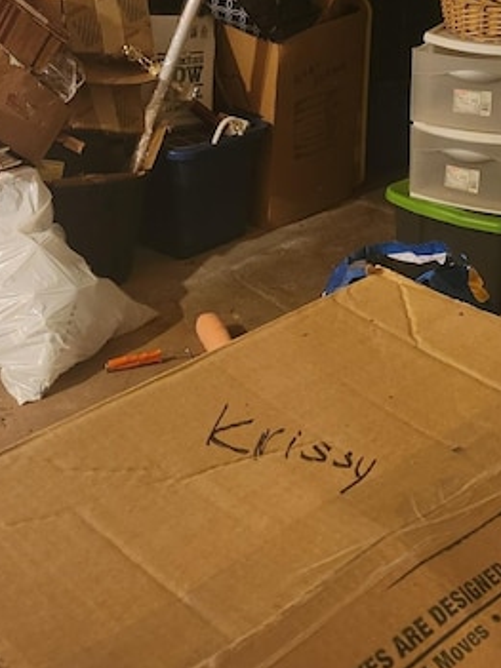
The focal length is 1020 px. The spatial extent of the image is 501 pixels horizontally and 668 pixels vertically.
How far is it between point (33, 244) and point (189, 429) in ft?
6.33

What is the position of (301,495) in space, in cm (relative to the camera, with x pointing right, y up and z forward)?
(4, -13, 85)

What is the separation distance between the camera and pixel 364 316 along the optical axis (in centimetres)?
110

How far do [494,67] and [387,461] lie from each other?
6.94ft

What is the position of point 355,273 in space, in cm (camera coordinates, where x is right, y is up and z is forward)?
(21, 12, 202)

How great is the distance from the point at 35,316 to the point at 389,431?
1924 millimetres

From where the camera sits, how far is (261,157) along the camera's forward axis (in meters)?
3.65

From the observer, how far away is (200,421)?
94 centimetres

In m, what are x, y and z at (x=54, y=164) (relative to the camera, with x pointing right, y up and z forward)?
(-0.59, 0.52, 3.10)

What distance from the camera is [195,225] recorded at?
11.5ft

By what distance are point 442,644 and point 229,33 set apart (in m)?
3.14

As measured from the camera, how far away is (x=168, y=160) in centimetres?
338

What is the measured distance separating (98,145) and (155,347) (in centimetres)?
75

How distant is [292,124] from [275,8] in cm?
41

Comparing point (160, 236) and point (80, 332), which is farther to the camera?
point (160, 236)

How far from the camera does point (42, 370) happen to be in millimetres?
2696

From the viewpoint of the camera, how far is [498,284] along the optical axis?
2.95 m

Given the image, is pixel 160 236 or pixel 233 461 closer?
pixel 233 461

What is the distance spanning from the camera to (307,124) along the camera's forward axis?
3.70 metres

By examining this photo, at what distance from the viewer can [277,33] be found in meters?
3.47

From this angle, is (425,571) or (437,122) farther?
(437,122)

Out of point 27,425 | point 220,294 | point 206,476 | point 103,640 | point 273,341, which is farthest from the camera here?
point 220,294

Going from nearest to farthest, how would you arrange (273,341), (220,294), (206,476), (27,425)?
(206,476) < (273,341) < (27,425) < (220,294)
